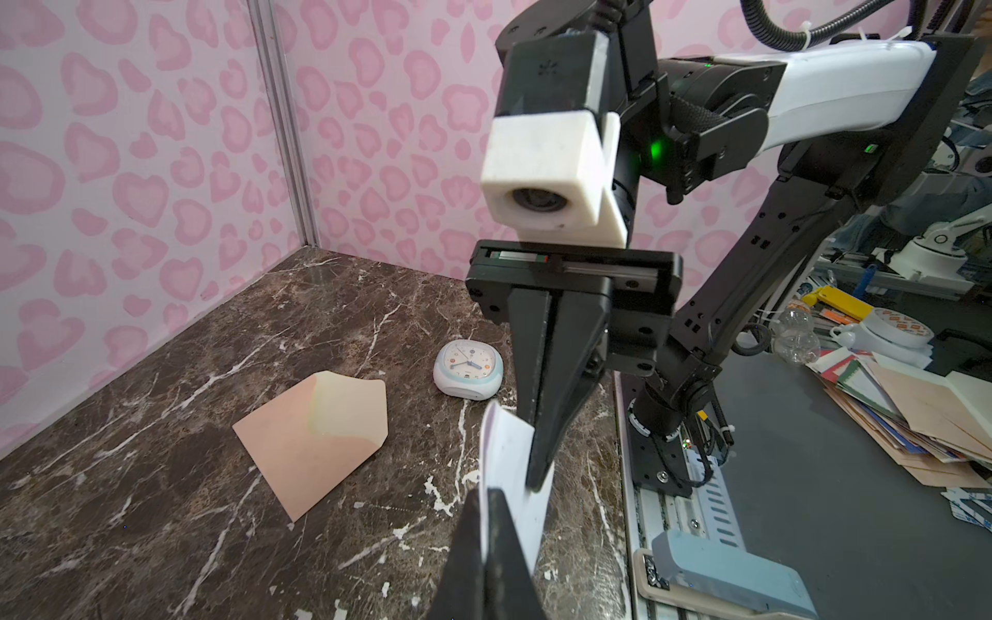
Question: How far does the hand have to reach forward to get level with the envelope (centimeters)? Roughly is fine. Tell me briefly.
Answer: That'd be 28 cm.

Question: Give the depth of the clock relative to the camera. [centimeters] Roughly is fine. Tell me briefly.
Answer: Estimated at 51 cm.

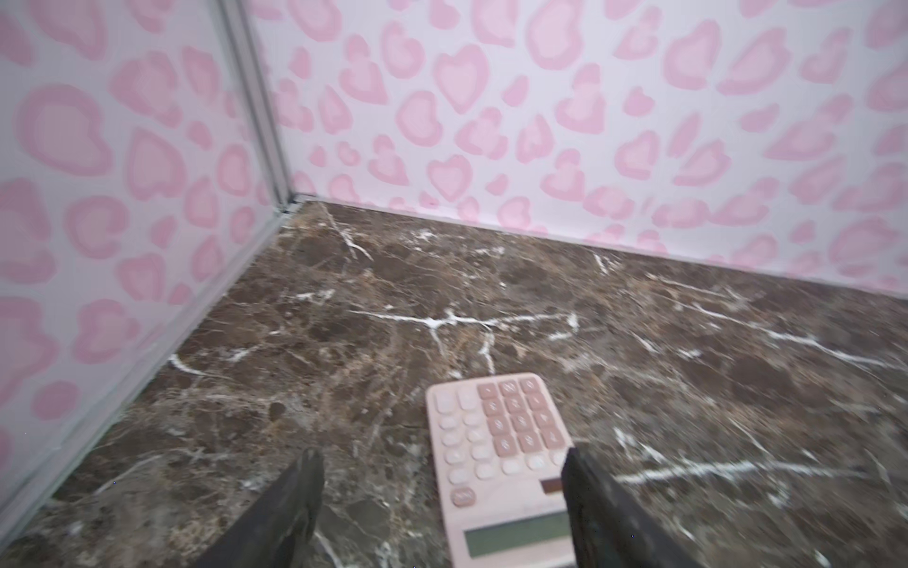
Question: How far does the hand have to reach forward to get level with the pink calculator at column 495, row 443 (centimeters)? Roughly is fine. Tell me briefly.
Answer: That'd be 12 cm.

